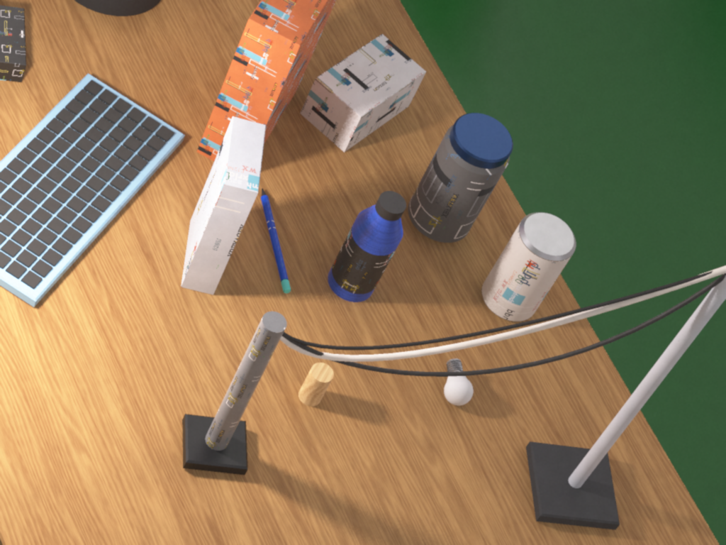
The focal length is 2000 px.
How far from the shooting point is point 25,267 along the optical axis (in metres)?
2.039

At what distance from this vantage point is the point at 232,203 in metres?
2.000

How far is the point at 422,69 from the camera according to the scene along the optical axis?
2332 millimetres

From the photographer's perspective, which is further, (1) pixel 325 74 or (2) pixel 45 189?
(1) pixel 325 74

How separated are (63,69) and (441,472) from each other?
0.625m

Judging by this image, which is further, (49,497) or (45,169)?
(45,169)

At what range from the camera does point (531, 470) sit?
82.73 inches

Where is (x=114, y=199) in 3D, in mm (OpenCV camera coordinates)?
(-265, -78, 2130)

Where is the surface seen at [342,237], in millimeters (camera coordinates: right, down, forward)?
(-23, -39, 2223)

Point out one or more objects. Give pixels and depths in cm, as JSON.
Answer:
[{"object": "keyboard", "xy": [73, 182], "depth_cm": 212.6}, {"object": "jar", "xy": [460, 177], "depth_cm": 217.5}]

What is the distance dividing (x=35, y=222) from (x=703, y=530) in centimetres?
77.9

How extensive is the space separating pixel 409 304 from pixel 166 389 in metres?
0.314

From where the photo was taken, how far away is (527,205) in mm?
3633

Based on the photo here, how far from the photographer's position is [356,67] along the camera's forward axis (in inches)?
90.55

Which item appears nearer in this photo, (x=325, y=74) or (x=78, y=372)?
(x=78, y=372)

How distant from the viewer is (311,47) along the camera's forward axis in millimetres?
2229

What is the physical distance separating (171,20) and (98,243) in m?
0.355

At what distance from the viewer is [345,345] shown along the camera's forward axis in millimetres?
2133
